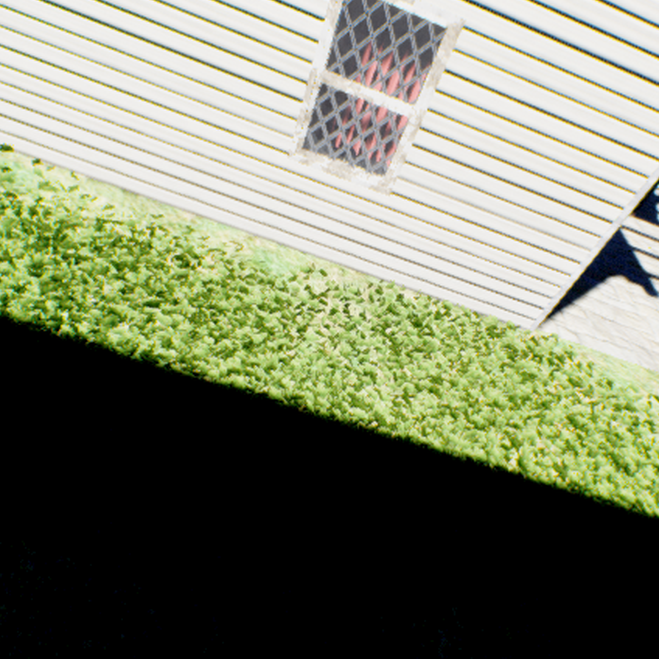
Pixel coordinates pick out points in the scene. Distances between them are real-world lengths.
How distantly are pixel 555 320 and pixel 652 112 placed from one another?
2654 mm

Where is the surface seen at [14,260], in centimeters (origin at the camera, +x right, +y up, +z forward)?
(-244, 55, 400)

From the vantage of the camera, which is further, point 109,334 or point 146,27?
point 146,27

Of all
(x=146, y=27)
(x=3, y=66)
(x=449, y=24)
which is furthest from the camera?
(x=3, y=66)

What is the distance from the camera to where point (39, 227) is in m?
4.39

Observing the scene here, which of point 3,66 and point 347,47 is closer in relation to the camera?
point 347,47

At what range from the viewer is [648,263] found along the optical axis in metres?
8.16

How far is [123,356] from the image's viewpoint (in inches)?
146

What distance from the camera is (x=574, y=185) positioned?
4.43 metres

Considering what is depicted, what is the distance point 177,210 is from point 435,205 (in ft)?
8.70

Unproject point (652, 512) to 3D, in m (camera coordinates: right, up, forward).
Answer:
(2.74, -1.55, 4.13)

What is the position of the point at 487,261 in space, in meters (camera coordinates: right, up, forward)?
(1.66, 0.71, 5.10)

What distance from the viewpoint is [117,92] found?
4532 mm

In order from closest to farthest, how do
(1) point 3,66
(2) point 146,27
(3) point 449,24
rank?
(3) point 449,24
(2) point 146,27
(1) point 3,66

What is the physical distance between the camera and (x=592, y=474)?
4221 mm

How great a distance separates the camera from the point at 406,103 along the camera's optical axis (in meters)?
4.23

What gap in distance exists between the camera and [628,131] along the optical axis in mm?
4048

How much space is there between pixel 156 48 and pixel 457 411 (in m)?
4.06

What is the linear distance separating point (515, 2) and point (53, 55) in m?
3.88

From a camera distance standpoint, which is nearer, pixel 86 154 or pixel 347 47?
pixel 347 47

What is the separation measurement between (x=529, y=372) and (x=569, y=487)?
1.42 m

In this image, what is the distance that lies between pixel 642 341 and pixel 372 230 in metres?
4.00

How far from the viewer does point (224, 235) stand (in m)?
5.17
